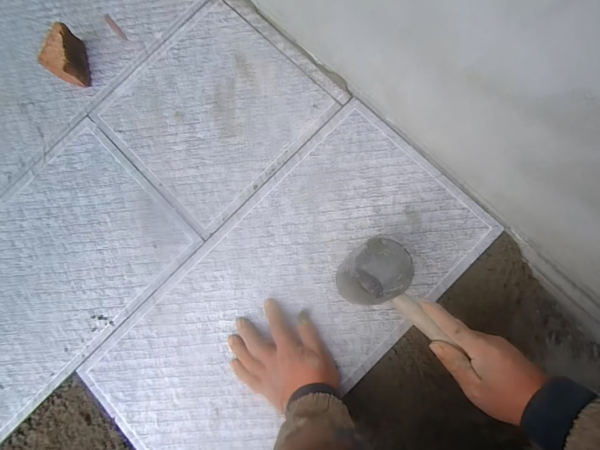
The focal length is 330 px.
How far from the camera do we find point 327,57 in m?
0.513

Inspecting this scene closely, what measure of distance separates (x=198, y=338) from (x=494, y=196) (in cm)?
46.6

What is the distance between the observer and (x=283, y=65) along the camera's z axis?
21.28 inches

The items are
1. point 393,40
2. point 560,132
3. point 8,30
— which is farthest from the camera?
point 8,30

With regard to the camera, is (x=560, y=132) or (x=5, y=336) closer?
(x=560, y=132)

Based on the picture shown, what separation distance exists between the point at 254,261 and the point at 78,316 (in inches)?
11.53

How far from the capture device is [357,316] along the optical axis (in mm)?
480

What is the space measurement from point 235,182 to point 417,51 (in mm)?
309

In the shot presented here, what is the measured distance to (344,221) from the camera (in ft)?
1.642

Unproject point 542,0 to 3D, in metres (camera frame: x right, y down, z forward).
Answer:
(0.160, -0.147, 0.218)

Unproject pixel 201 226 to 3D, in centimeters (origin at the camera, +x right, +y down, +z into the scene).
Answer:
(-15.3, 0.2, 51.4)

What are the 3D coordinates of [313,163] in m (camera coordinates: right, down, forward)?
(0.020, -0.095, 0.516)

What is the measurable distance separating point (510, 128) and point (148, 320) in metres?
0.537

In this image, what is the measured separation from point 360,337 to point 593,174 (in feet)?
1.068

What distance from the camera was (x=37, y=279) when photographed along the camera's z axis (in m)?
0.532

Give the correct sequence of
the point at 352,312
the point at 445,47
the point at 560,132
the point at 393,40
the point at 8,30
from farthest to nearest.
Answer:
the point at 8,30
the point at 352,312
the point at 393,40
the point at 445,47
the point at 560,132

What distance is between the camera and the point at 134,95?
1.816 feet

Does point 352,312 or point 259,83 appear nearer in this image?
point 352,312

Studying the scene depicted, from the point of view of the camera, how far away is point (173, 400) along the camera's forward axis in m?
0.489

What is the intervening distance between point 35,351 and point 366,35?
0.666 metres

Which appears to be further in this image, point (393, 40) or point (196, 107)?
point (196, 107)

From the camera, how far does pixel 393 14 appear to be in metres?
0.338

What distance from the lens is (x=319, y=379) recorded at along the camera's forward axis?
0.433m
